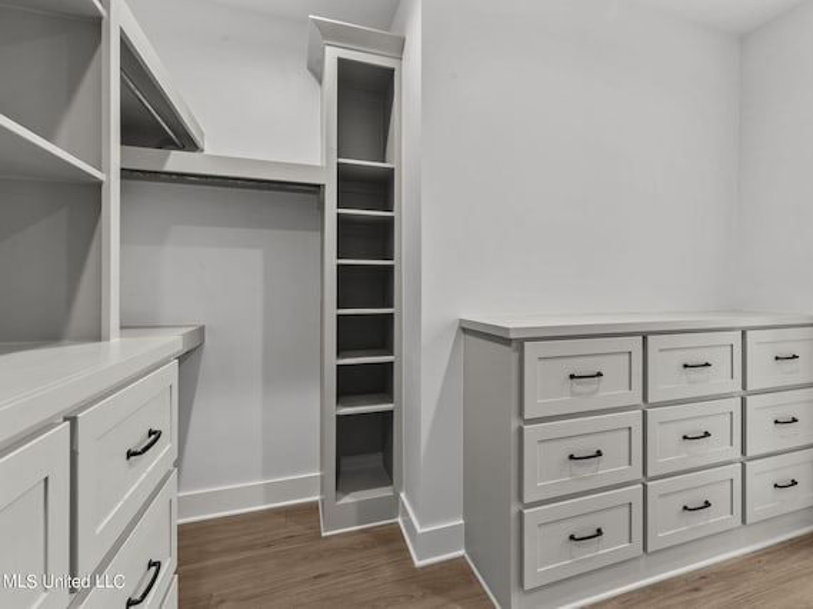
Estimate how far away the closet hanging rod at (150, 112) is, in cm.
183.2
